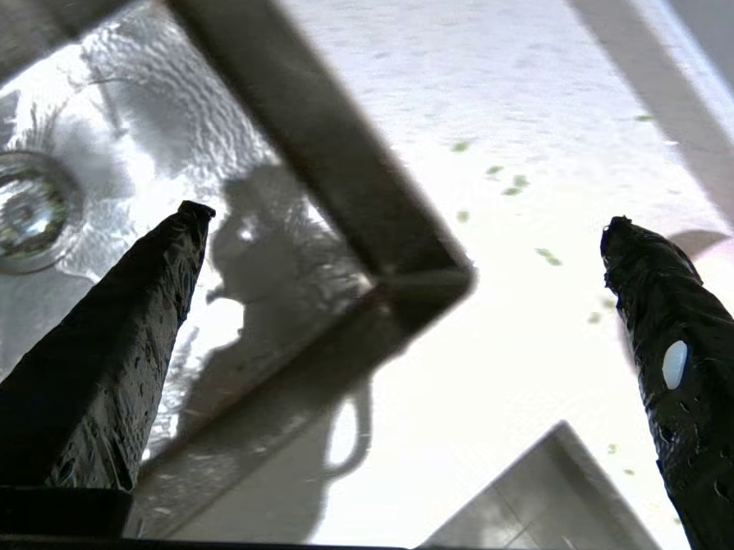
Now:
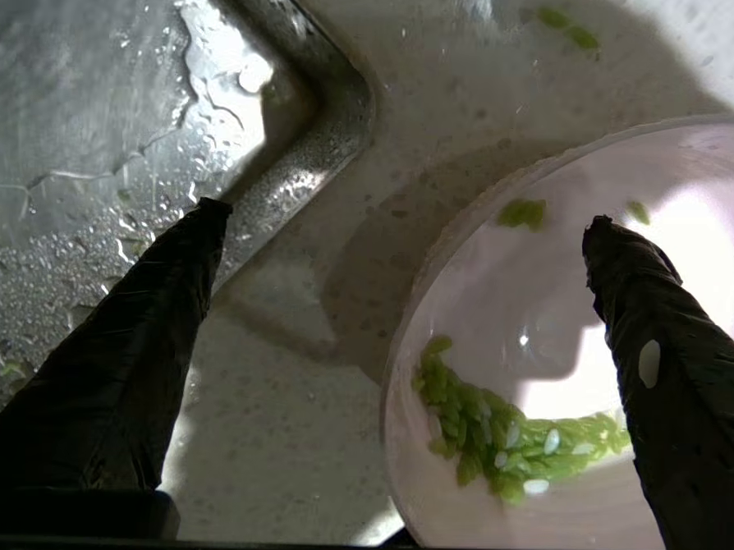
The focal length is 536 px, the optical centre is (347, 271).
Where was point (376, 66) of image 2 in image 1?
[475, 265]
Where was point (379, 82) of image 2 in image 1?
[476, 271]
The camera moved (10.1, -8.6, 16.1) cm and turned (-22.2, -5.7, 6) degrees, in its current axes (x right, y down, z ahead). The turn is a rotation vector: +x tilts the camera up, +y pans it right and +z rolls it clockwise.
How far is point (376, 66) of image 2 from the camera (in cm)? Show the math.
Same point in image 1: (475, 265)
Lens distortion: small
Without the rotation = (475, 265) rotated by (22.2, 5.7, -6) degrees = (535, 23)
Disparity in x = 535 - 376 = 159 px
Pixels from centre = 535 - 347 = 188 px
Depth = (focal length * move right - pixels from centre * move ahead) / disparity = (536 * 10.1 - 188 * 16.1) / 159 = (5413.6 - 3026.8) / 159 = 2386.8 / 159 = 15.0 cm
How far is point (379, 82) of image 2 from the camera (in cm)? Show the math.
Same point in image 1: (476, 271)
Lens distortion: small
Without the rotation = (476, 271) rotated by (22.2, 5.7, -6) degrees = (536, 30)
Disparity in x = 536 - 379 = 157 px
Pixels from centre = 536 - 347 = 189 px
Depth = (focal length * move right - pixels from centre * move ahead) / disparity = (536 * 10.1 - 189 * 16.1) / 157 = (5413.6 - 3042.9) / 157 = 2370.7 / 157 = 15.1 cm
